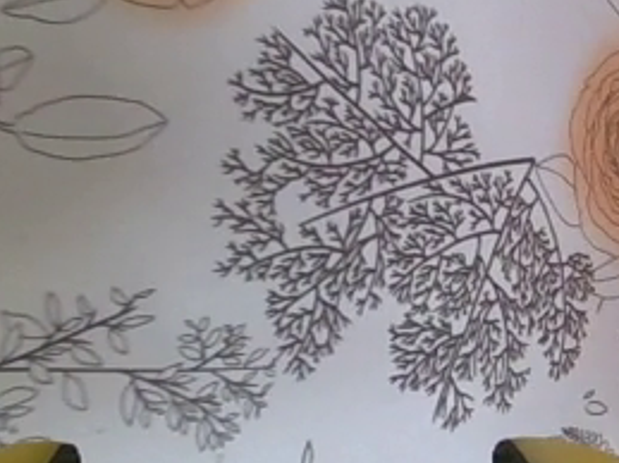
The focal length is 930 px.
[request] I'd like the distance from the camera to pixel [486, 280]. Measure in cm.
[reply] 16.1 centimeters
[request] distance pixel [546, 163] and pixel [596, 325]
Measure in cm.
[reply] 3.3 centimeters
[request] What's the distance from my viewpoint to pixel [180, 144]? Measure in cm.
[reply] 12.6 centimeters
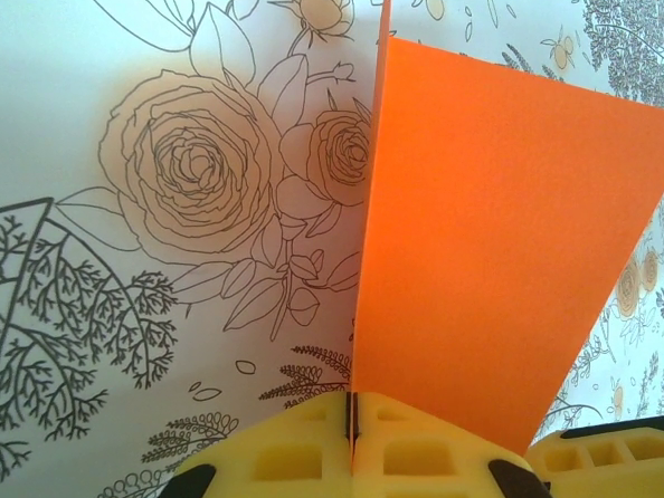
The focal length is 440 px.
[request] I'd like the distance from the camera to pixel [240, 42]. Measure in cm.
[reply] 10.0 centimeters
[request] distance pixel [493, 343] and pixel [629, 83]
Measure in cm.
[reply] 23.1 centimeters
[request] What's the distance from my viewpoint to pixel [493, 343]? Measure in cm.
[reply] 10.6 centimeters
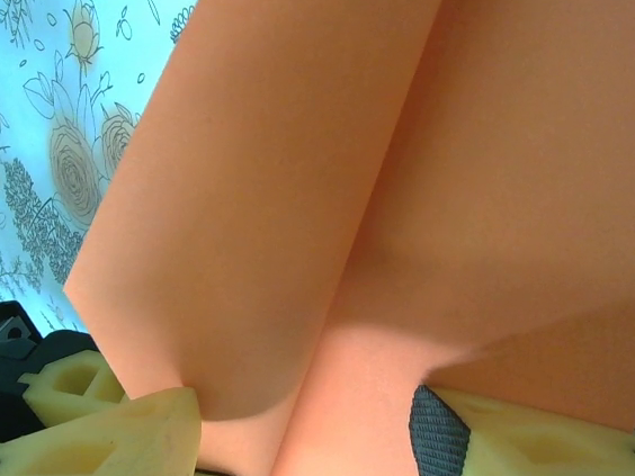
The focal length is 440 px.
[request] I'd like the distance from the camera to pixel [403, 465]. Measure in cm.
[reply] 9.6 centimeters
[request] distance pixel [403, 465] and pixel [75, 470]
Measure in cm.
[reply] 6.5 centimeters
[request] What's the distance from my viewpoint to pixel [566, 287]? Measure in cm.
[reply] 7.0 centimeters
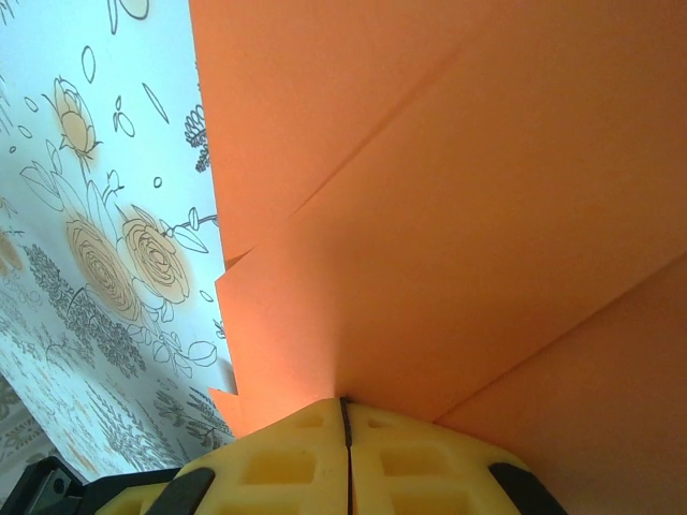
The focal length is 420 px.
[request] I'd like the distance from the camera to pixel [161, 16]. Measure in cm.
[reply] 6.9 centimeters
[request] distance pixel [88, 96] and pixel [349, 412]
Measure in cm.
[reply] 8.9 centimeters
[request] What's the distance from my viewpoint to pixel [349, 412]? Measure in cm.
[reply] 8.1 centimeters
